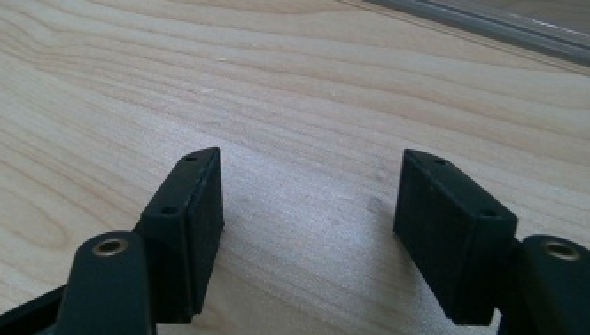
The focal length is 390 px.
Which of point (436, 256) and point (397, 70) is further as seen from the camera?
point (397, 70)

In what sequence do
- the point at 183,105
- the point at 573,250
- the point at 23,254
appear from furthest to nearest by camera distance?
the point at 183,105, the point at 23,254, the point at 573,250

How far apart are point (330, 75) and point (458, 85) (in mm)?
46

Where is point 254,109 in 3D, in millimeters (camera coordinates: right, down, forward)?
(-14, -20, 131)

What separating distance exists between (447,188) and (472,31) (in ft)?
0.332

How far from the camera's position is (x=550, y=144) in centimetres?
12.9

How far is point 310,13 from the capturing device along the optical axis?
0.154 meters

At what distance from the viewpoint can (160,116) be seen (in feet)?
0.419

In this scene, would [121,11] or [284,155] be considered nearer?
[284,155]

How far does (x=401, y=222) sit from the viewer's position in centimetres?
10.8

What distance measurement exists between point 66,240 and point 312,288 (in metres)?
0.070

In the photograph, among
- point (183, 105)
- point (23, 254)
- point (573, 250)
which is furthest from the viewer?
point (183, 105)

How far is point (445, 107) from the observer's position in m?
0.135

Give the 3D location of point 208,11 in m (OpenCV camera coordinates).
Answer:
(-0.035, -0.063, 0.153)

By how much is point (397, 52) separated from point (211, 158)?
0.298 ft

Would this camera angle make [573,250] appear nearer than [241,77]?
Yes

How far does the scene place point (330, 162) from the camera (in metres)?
0.122

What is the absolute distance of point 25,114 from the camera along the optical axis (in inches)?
4.95

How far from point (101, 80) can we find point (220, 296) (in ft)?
0.289

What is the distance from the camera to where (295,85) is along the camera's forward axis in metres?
0.136

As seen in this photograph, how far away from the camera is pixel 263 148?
0.124 meters

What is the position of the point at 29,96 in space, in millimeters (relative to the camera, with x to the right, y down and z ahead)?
(-93, -25, 130)
